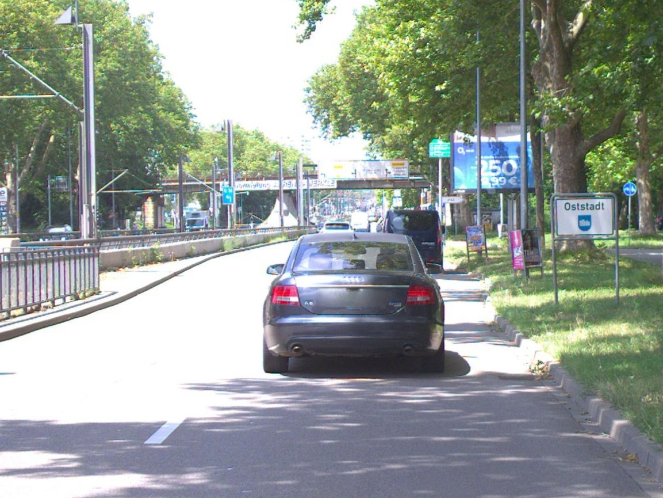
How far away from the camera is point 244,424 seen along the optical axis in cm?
1428

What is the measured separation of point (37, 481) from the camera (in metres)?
11.2

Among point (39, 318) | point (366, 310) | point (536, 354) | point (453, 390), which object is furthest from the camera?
point (39, 318)

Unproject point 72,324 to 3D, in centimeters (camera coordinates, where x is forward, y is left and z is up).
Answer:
(2689, 351, -102)

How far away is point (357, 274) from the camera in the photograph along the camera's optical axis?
18.8m

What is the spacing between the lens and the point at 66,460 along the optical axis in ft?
39.9

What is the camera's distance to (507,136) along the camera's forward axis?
79.5 m

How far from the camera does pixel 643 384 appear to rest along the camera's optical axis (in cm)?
1527

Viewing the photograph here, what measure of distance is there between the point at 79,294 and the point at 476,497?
24.2 m

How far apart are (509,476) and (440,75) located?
60.6 m

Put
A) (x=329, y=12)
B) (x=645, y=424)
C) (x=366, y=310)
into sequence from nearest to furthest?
(x=645, y=424) → (x=366, y=310) → (x=329, y=12)

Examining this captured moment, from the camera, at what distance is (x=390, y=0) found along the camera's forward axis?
242 ft

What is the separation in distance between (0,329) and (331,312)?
679 cm

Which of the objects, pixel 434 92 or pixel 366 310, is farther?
pixel 434 92

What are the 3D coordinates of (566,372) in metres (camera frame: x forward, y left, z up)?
(19.29, -2.31, -1.20)

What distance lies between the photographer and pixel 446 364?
1920 centimetres

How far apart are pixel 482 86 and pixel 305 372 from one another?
5228 centimetres

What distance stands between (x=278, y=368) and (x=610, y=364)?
3.83 m

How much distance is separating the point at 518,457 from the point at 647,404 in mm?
2147

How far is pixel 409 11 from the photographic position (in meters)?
73.6

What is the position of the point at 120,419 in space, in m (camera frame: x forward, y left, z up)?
(14.61, 1.56, -1.25)

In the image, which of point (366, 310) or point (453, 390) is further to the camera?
point (366, 310)

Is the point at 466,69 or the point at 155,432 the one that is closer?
the point at 155,432
